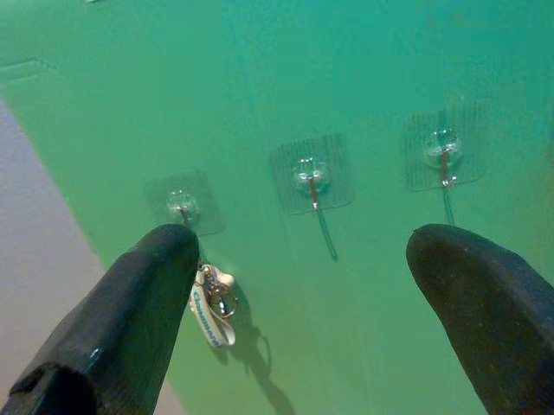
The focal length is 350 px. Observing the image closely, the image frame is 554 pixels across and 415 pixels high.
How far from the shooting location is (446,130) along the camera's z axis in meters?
0.202

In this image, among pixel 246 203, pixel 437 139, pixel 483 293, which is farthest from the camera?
pixel 246 203

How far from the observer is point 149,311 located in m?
0.068

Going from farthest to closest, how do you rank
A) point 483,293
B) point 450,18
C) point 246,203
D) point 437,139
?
point 246,203, point 437,139, point 450,18, point 483,293

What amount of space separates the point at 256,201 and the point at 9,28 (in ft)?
0.540

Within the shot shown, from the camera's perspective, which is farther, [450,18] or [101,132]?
[101,132]

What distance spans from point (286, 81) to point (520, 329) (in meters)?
0.166

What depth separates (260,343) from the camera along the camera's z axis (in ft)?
1.036

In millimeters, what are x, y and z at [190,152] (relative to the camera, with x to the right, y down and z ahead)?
(-56, -36, 219)

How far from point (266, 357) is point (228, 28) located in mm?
273

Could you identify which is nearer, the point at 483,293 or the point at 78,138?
the point at 483,293

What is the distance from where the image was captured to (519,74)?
18.5cm

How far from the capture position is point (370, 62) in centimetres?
18.6

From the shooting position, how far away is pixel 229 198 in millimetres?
235

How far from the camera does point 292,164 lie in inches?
8.62

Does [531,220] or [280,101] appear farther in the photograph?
[531,220]

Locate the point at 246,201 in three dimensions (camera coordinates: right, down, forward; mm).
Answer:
(-23, -6, 235)

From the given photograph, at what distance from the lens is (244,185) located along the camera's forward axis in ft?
0.751

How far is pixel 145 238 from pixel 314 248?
177 mm

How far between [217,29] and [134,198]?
0.406 ft

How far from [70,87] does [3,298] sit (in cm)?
23.2

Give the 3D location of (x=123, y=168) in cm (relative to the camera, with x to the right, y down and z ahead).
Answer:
(-10.2, -2.7, 22.7)

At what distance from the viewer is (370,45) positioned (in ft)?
0.596
